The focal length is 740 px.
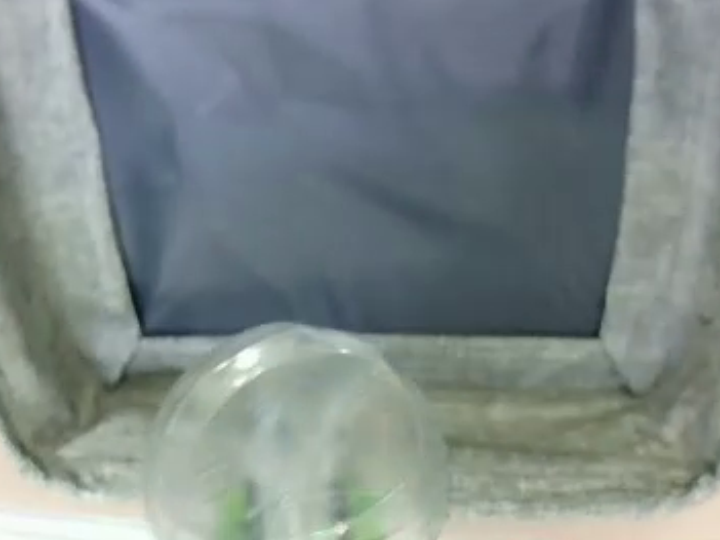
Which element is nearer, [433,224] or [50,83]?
[50,83]

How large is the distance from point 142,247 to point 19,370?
0.237ft

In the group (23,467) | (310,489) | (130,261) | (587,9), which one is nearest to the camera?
(310,489)

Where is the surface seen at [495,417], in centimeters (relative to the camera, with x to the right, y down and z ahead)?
(5.7, 6.0, 30.7)

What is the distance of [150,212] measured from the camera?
11.65 inches

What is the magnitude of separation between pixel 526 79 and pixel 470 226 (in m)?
0.063

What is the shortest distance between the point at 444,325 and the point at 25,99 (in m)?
0.192

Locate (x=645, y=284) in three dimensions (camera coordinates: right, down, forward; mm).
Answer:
(118, 4, 297)

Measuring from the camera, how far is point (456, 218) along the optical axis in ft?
0.960

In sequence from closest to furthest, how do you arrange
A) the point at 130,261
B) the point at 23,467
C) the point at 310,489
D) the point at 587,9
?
the point at 310,489, the point at 587,9, the point at 23,467, the point at 130,261

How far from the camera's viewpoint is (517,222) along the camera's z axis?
292mm

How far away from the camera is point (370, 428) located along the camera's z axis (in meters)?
0.115

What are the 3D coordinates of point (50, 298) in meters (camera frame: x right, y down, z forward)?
(-0.128, 0.011, 0.296)

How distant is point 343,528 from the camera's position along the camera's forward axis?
10.3 cm

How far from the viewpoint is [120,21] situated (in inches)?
10.06

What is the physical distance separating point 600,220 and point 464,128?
0.066 m

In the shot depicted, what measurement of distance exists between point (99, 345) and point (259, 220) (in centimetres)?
9.3

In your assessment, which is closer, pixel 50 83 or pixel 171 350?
pixel 50 83

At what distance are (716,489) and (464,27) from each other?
19.1 centimetres

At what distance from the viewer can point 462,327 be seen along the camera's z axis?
1.041 ft

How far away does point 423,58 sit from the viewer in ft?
0.860

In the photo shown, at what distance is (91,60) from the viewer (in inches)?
10.34
